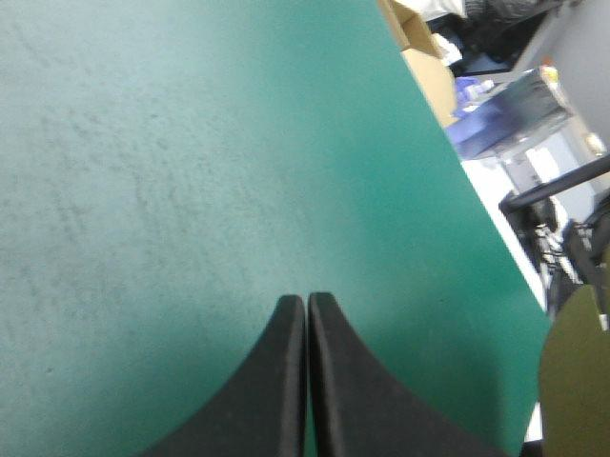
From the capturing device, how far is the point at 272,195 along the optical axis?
1.348ft

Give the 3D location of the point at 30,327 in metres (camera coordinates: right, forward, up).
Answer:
(-0.131, 0.231, -0.060)

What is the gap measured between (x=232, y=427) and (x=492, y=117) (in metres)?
1.386

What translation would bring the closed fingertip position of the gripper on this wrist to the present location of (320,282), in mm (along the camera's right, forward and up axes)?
(15, 284, -35)

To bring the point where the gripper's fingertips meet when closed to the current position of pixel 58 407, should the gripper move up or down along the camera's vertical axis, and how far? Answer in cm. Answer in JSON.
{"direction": "down", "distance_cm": 6.4}

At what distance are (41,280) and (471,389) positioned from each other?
433 mm

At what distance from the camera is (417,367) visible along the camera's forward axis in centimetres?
44.8

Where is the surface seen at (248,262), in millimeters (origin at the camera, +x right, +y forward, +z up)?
(-40, 356, -43)

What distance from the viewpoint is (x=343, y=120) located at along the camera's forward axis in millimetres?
576

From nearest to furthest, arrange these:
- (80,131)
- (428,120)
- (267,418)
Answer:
(267,418) → (80,131) → (428,120)

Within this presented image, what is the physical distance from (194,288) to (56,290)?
8.6 cm

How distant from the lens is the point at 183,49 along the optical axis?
0.415m

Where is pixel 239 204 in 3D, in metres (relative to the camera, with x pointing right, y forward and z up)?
(-0.049, 0.377, 0.001)

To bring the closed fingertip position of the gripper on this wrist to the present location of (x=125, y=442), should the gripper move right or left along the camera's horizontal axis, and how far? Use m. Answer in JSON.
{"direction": "left", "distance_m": 0.090}

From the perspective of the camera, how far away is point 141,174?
0.320 m

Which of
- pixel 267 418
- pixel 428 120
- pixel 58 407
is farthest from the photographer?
pixel 428 120

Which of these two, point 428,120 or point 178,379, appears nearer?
point 178,379

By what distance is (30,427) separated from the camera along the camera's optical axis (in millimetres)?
213

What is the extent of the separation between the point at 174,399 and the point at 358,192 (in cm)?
31.4

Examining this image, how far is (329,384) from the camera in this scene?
0.253 feet

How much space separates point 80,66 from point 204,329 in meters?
0.198

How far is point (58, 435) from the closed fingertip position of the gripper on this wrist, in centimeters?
16.8

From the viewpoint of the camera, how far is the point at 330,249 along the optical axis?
0.435 meters

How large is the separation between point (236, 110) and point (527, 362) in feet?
1.700

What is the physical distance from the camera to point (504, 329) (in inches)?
25.23

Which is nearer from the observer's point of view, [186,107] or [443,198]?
[186,107]
